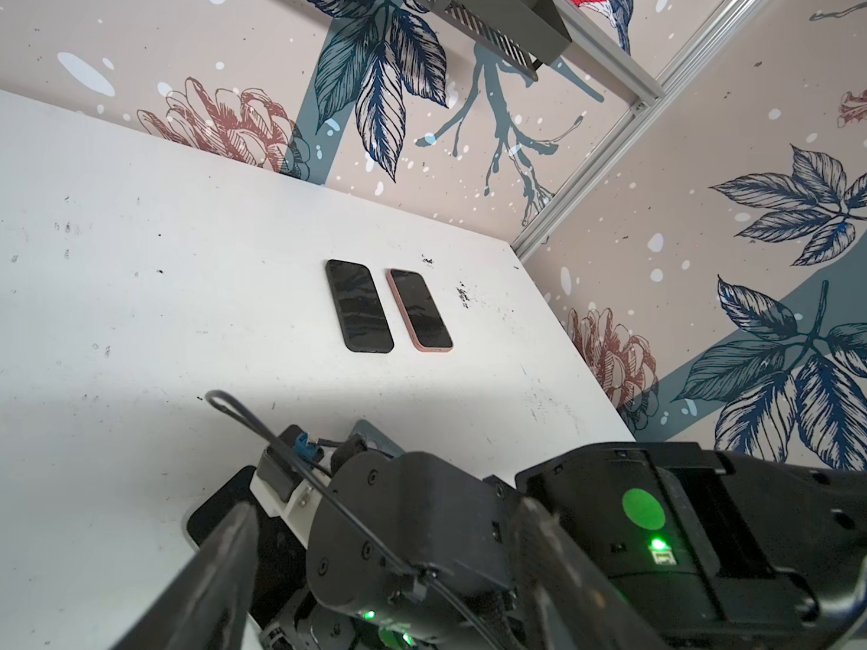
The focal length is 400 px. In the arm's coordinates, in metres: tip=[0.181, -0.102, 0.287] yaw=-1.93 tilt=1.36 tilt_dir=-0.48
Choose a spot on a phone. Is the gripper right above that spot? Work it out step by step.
Phone: pixel (365, 329)
Going straight down, the gripper lands: below the image
Offset right in the image: about 0.123 m
Offset up in the image: about 0.343 m
Image right, in the arm's axes = (cos(yaw), sin(yaw)) = (cos(-1.93), sin(-1.93)) = (-0.352, -0.936)
Image up, in the arm's axes = (-sin(yaw), cos(yaw)) = (0.936, -0.352)
Move = offset right * image right + offset up * image up = 0.123 * (-0.352, -0.936) + 0.343 * (0.936, -0.352) = (0.278, -0.236) m
Goal = tip + move = (0.181, -0.102) + (0.278, -0.236) = (0.459, -0.338) m
Distance to move = sqrt(0.278^2 + (-0.236)^2) = 0.365 m
Lined up (within 0.02 m)? 0.365 >= 0.02, so no
